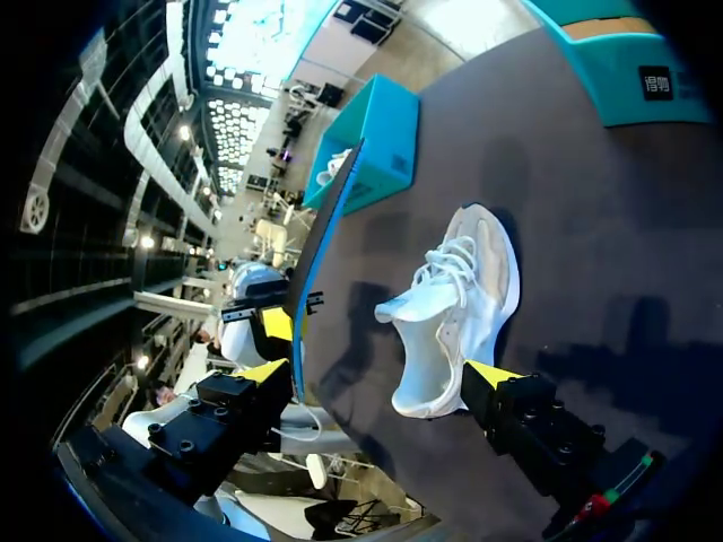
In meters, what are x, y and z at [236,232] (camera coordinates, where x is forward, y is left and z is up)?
(5.953, 4.074, 1.321)

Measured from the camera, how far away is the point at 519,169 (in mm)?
278

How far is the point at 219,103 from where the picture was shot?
4089 millimetres

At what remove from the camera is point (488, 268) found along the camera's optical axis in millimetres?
253

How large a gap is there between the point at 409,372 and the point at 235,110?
749.4cm

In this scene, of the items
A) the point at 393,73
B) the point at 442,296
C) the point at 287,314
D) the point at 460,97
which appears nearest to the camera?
the point at 287,314

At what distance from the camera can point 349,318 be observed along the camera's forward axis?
625 millimetres

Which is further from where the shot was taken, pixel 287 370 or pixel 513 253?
pixel 513 253

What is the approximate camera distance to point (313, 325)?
85.7cm

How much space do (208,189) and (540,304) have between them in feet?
27.83

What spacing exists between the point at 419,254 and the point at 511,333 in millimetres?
227

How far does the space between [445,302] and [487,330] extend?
7.4 cm

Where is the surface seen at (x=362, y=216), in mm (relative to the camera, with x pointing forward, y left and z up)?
(662, 43, 175)

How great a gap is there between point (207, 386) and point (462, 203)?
15.75 inches

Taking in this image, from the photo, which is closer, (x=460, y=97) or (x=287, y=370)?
(x=287, y=370)

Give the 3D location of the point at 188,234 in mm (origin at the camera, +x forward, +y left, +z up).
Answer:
(5869, 6173, 1414)

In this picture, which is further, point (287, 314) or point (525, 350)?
point (525, 350)

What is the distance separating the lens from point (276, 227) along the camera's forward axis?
275.9 cm

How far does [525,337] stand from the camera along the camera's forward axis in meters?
0.25

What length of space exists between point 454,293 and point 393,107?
1.564 feet

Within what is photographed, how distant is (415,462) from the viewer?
34.2 centimetres

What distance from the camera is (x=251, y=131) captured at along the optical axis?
532.5 centimetres

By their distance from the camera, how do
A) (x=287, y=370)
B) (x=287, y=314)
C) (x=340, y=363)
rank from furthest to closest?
(x=340, y=363), (x=287, y=314), (x=287, y=370)
